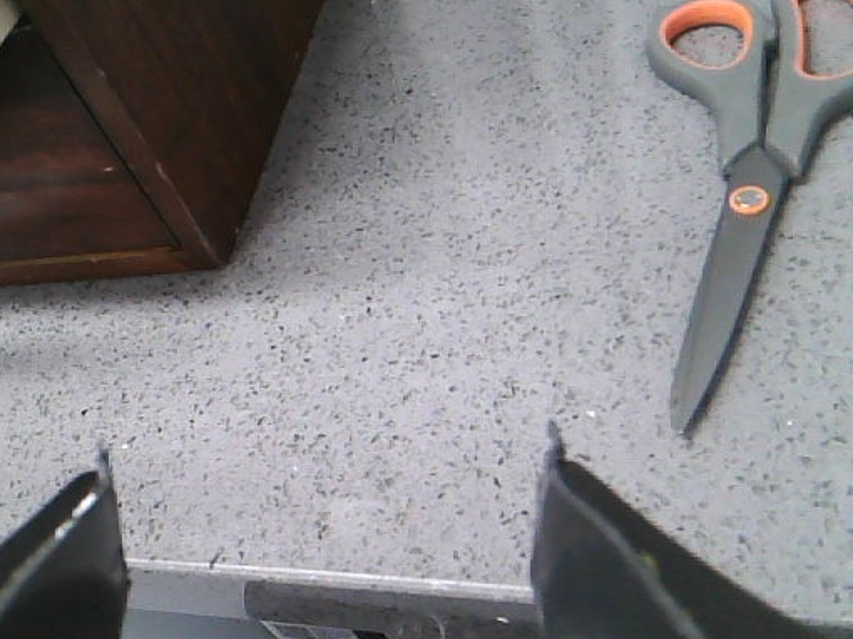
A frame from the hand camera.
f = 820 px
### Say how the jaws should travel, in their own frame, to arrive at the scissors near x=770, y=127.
14.6 cm right, 3.0 cm up and 17.0 cm forward

